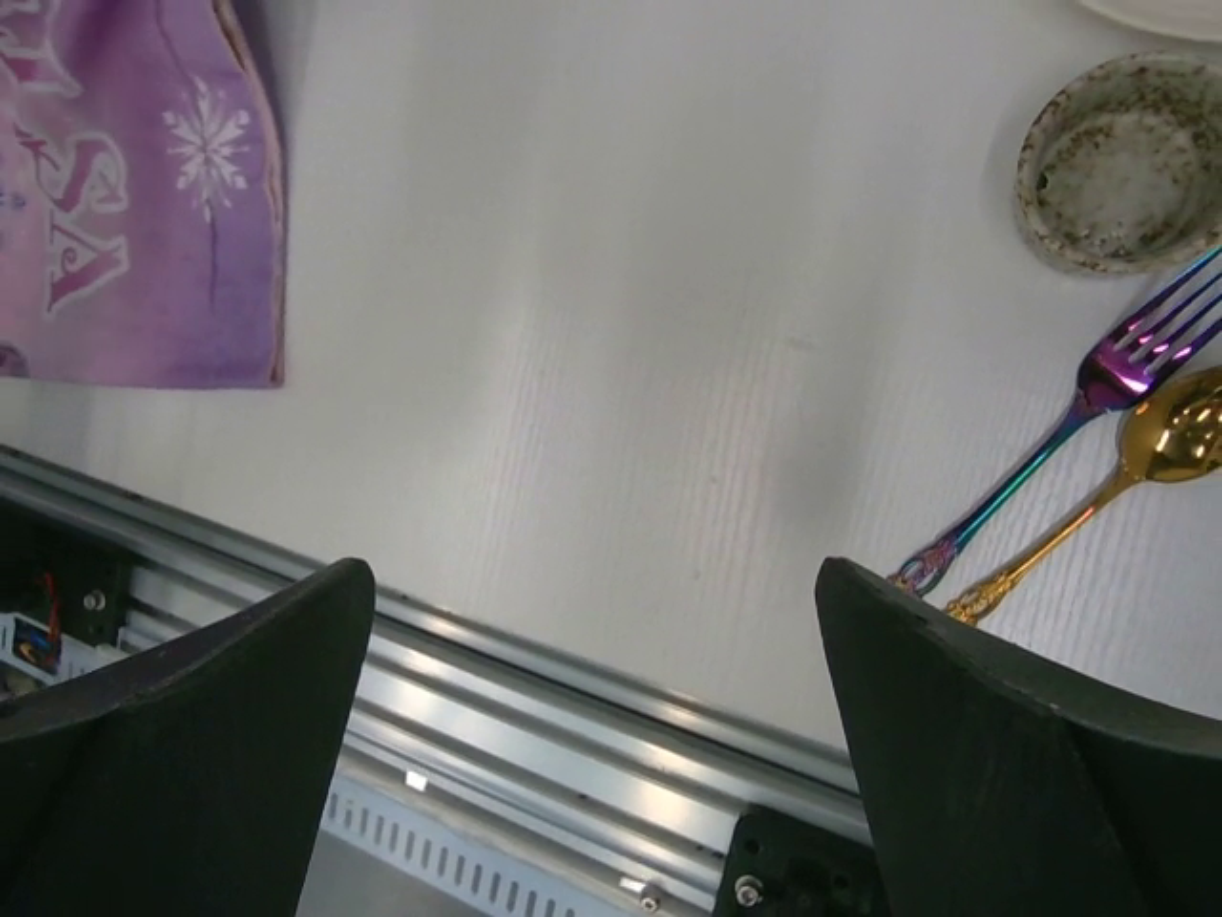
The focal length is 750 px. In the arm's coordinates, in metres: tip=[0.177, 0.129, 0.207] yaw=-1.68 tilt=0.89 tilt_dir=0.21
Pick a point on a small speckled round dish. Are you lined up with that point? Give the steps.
Small speckled round dish: at (1121, 161)
Spot straight below the gripper: (756, 492)
Gap right in the picture: about 0.136 m
Gap up in the picture: about 0.129 m
Picture right, in the arm's axes = (cos(yaw), sin(yaw)) = (cos(-1.68), sin(-1.68)) = (-0.109, -0.994)
Picture up, in the arm's axes = (-sin(yaw), cos(yaw)) = (0.994, -0.109)
Move = gap right * picture right + gap up * picture up = 0.136 * (-0.109, -0.994) + 0.129 * (0.994, -0.109) = (0.113, -0.149) m
Target = tip + move = (0.177, 0.129) + (0.113, -0.149) = (0.290, -0.020) m
Distance to move = sqrt(0.113^2 + (-0.149)^2) = 0.187 m
Lined up (within 0.02 m)? 0.187 >= 0.02, so no
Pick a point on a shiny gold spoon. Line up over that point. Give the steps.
Shiny gold spoon: at (1127, 480)
Spot straight below the gripper: (756, 492)
Gap right in the picture: about 0.143 m
Gap up in the picture: about 0.009 m
Picture right, in the arm's axes = (cos(yaw), sin(yaw)) = (cos(-1.68), sin(-1.68)) = (-0.109, -0.994)
Picture up, in the arm's axes = (-sin(yaw), cos(yaw)) = (0.994, -0.109)
Move = gap right * picture right + gap up * picture up = 0.143 * (-0.109, -0.994) + 0.009 * (0.994, -0.109) = (-0.007, -0.143) m
Target = tip + move = (0.177, 0.129) + (-0.007, -0.143) = (0.170, -0.014) m
Distance to move = sqrt((-0.007)^2 + (-0.143)^2) = 0.143 m
Lined up to begin with (within 0.02 m)? 0.143 >= 0.02, so no
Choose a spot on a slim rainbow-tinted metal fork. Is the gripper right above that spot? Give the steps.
Slim rainbow-tinted metal fork: at (1070, 430)
Spot straight below the gripper: (756, 492)
Gap right in the picture: about 0.123 m
Gap up in the picture: about 0.028 m
Picture right, in the arm's axes = (cos(yaw), sin(yaw)) = (cos(-1.68), sin(-1.68)) = (-0.109, -0.994)
Picture up, in the arm's axes = (-sin(yaw), cos(yaw)) = (0.994, -0.109)
Move = gap right * picture right + gap up * picture up = 0.123 * (-0.109, -0.994) + 0.028 * (0.994, -0.109) = (0.014, -0.125) m
Target = tip + move = (0.177, 0.129) + (0.014, -0.125) = (0.191, 0.004) m
Distance to move = sqrt(0.014^2 + (-0.125)^2) = 0.126 m
Lined up (within 0.02 m)? 0.126 >= 0.02, so no
